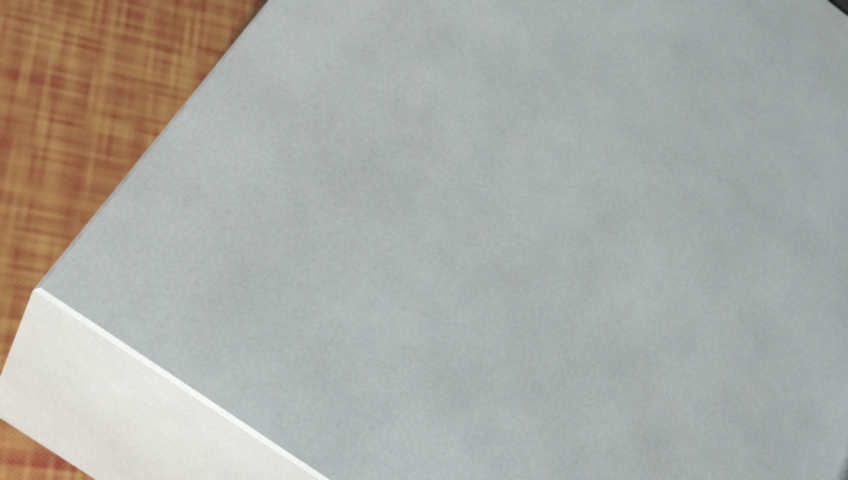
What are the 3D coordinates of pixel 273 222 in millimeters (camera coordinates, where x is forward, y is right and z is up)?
(232, -30, 3)

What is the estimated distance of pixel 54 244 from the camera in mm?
294

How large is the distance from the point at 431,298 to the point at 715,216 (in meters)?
0.082

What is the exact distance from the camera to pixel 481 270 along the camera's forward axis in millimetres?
248

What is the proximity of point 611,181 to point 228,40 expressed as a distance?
0.128 m

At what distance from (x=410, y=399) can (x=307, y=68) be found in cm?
7.4

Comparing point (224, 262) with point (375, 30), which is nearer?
point (224, 262)

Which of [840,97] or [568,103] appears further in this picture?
[840,97]

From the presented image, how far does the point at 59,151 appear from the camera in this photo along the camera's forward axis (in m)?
0.304

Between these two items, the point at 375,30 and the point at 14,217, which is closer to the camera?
the point at 375,30

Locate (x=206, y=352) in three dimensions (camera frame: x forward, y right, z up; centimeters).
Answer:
(21.5, -4.0, -2.1)

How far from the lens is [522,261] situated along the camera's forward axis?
253 mm

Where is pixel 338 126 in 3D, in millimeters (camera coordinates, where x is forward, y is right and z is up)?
(247, -18, 24)

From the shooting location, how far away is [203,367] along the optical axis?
0.702 feet

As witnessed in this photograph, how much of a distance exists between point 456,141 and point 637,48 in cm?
6.4

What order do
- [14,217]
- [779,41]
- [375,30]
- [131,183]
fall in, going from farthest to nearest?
[779,41] > [14,217] > [375,30] > [131,183]

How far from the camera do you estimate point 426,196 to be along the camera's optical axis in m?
0.250

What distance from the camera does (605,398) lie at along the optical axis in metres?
0.248

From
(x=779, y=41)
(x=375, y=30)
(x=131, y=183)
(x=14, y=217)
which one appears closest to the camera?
(x=131, y=183)

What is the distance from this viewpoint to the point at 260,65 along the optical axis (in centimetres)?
24.5

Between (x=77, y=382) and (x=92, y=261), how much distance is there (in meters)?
0.032

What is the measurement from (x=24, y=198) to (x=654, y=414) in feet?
0.534

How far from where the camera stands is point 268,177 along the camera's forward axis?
9.27 inches
